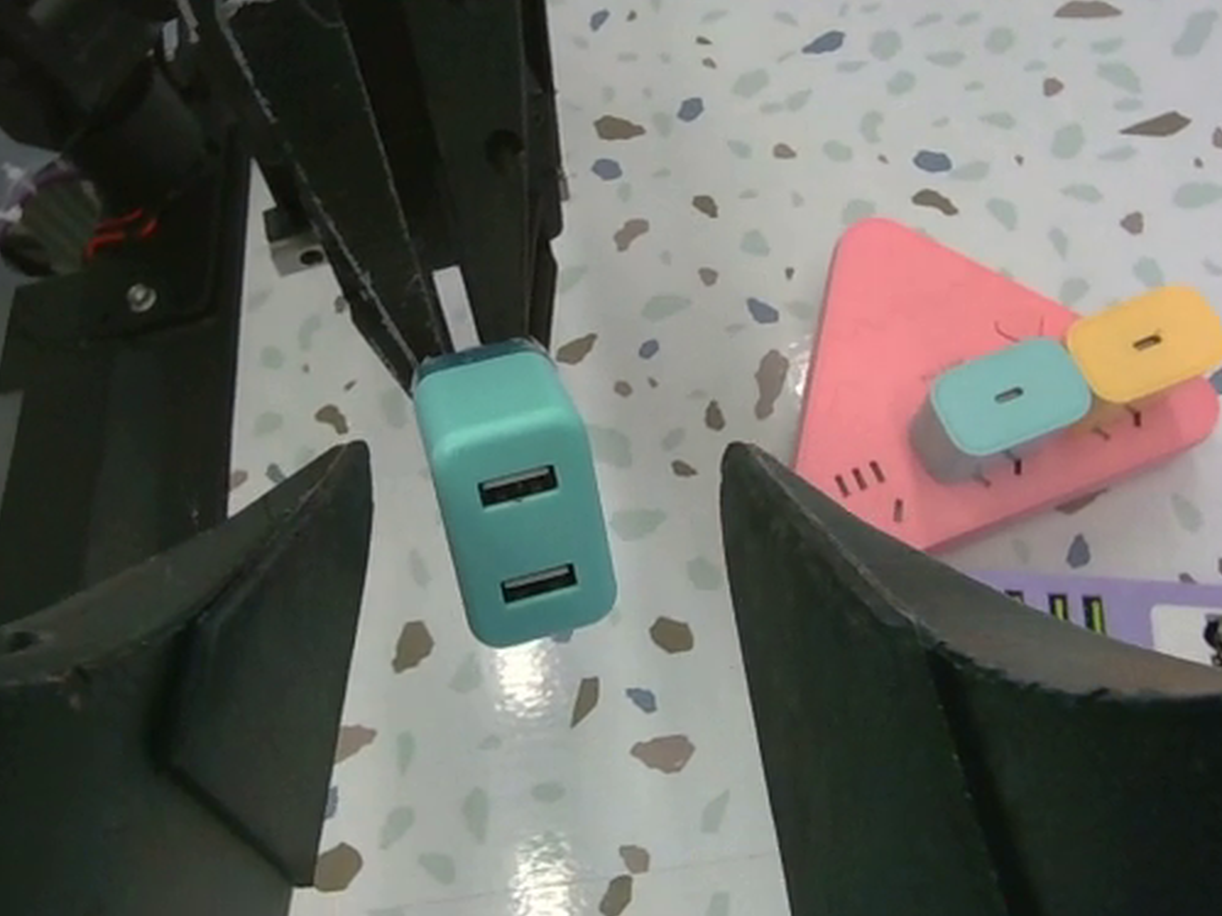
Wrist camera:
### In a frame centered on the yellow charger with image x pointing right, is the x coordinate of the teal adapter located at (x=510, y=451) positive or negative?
negative

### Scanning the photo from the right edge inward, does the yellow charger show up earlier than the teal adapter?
yes

